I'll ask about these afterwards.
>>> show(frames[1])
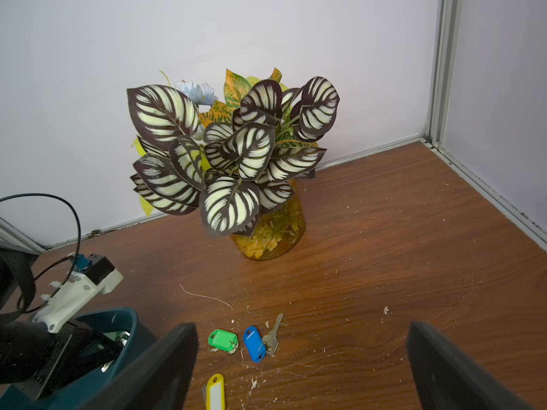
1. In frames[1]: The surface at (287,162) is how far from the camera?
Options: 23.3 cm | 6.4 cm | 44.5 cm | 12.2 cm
23.3 cm
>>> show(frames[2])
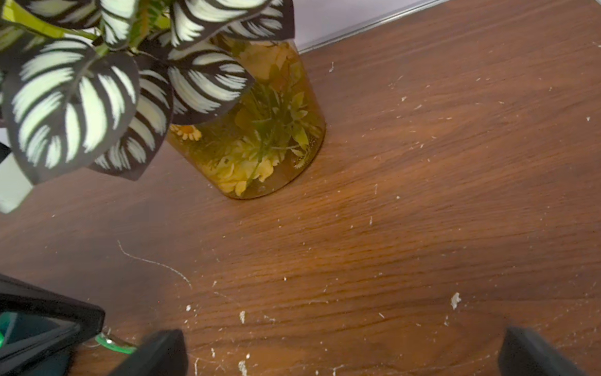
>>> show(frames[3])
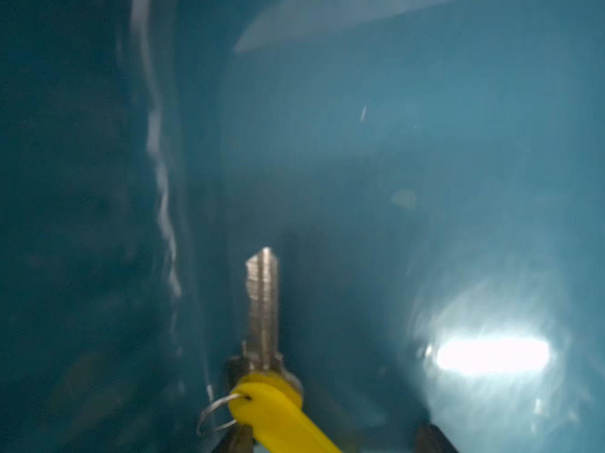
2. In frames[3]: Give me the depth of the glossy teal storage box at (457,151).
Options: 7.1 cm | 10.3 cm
7.1 cm
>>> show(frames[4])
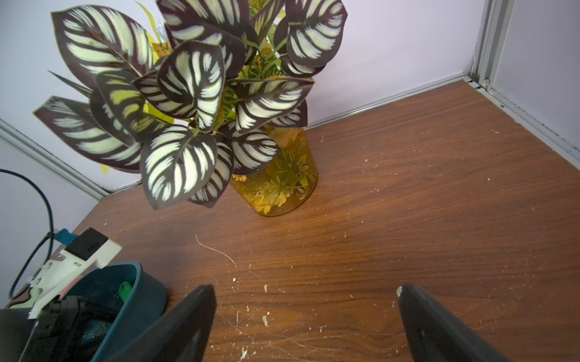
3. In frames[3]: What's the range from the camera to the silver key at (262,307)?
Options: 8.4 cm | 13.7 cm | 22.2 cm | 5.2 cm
8.4 cm
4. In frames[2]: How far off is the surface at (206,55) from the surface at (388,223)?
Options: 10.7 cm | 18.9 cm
18.9 cm
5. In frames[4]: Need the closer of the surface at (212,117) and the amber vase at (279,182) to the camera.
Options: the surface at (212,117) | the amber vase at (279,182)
the surface at (212,117)
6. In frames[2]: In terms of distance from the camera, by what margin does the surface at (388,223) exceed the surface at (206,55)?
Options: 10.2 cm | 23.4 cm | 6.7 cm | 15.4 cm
10.2 cm
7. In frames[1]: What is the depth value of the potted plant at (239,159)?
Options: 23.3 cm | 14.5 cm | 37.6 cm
23.3 cm
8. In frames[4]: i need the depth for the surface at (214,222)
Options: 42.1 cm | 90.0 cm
42.1 cm
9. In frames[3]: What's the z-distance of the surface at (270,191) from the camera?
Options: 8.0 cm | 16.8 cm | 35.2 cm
8.0 cm
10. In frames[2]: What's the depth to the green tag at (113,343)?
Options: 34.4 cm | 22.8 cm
34.4 cm
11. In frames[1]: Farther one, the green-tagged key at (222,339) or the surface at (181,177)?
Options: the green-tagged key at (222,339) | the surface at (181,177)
the green-tagged key at (222,339)
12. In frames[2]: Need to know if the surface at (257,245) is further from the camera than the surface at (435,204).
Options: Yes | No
Yes
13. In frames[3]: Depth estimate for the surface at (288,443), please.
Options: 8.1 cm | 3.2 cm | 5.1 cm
8.1 cm
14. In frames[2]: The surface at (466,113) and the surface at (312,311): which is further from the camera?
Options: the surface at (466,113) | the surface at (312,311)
the surface at (466,113)
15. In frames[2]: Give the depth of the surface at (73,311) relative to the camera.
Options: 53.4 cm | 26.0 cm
26.0 cm
